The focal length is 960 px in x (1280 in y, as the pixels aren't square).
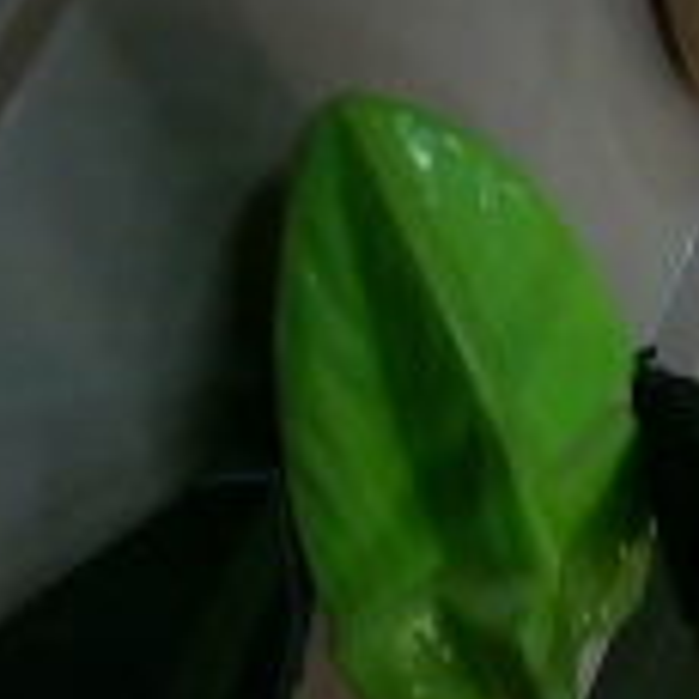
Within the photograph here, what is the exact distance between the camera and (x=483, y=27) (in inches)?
6.41

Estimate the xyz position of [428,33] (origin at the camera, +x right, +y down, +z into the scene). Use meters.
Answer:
(0.013, -0.040, 0.157)

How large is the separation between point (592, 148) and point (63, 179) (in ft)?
0.326

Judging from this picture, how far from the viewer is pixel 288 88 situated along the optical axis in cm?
14.6

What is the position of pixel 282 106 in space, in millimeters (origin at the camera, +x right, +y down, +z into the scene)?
(-10, -28, 146)

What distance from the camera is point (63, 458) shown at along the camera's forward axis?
0.452 ft

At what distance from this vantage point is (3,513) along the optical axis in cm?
13.5

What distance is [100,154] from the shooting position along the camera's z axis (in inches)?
5.24

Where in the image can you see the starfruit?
[464,416]

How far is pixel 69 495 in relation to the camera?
0.139 metres

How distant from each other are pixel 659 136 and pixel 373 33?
0.234 ft

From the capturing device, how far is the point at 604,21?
0.177m

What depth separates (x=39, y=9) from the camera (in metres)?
0.123
